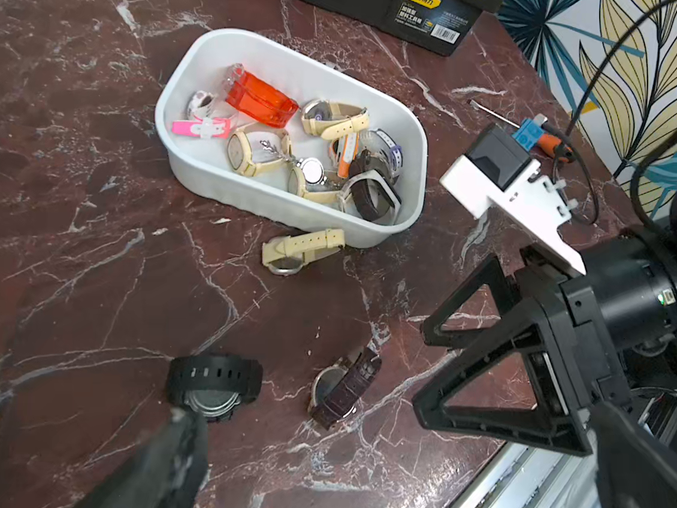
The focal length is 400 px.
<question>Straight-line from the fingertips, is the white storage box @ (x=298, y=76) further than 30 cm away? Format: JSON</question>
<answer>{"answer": true}</answer>
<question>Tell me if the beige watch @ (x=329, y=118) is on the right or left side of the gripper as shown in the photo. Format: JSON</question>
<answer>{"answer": "left"}</answer>
